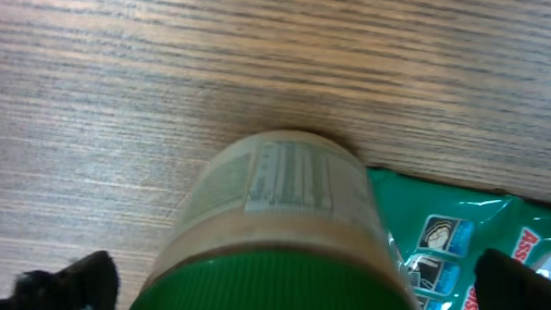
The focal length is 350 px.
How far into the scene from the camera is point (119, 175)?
13.7cm

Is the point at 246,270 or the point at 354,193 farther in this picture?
the point at 354,193

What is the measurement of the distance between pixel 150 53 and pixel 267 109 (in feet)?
0.136

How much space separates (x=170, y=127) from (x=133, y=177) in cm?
2.7

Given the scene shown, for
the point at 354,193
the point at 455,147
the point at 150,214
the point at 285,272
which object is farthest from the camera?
the point at 150,214

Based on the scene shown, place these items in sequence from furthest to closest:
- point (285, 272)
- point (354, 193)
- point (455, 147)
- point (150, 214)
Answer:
point (150, 214)
point (455, 147)
point (354, 193)
point (285, 272)

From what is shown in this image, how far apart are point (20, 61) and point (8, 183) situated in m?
0.052

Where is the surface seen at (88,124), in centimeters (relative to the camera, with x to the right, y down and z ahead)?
(-6.6, -1.1, 12.8)

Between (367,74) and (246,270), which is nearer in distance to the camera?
(246,270)

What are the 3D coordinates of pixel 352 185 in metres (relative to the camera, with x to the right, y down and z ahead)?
(0.023, 0.009, 0.103)

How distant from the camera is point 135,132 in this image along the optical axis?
128 millimetres

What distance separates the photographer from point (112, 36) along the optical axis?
0.369ft

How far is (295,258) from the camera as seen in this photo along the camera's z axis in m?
0.070

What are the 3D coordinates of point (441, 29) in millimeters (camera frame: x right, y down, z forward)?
(51, -38, 103)

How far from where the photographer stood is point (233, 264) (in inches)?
2.76

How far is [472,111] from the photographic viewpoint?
0.114 meters

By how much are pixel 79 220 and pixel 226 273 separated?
107mm

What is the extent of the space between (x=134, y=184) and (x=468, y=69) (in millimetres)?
126

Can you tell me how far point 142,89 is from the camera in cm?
12.0

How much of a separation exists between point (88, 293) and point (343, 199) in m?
0.065

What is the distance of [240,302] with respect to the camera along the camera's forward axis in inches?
2.48

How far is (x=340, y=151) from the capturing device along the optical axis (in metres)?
0.119
